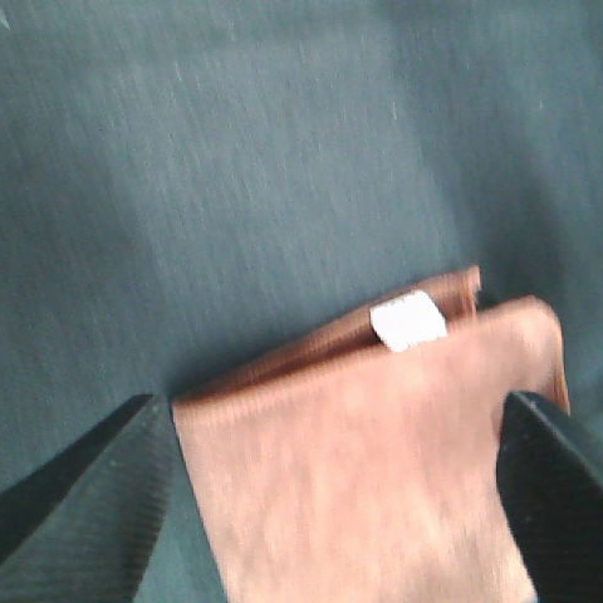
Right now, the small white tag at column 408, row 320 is 17.0 centimetres from the gripper tips.
